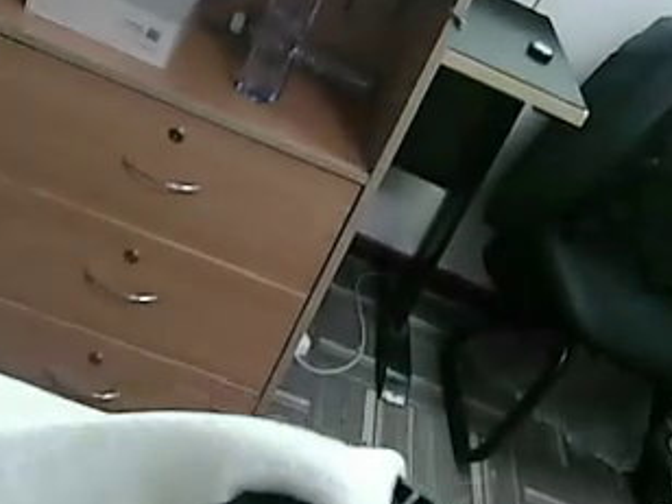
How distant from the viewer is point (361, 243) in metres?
2.180

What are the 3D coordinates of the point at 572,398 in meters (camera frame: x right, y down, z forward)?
(0.540, 0.332, 2.195)

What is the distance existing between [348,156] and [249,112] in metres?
0.135

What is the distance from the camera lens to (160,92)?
1236mm

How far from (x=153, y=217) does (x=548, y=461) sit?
1039 mm

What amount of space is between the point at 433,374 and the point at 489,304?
0.228 m

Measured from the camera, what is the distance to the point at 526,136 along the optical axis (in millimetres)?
1959

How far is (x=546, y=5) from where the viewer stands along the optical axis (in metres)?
2.065

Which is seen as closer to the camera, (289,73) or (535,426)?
(289,73)

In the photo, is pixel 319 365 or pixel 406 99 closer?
pixel 406 99

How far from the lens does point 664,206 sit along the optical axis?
194.7cm

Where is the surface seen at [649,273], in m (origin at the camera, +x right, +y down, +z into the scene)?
(0.643, 0.043, 1.987)

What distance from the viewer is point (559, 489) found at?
1.886 m

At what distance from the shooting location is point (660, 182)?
1927 mm

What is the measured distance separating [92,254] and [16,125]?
0.612 ft

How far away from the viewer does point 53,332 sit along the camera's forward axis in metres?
1.394

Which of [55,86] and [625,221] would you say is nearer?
[55,86]
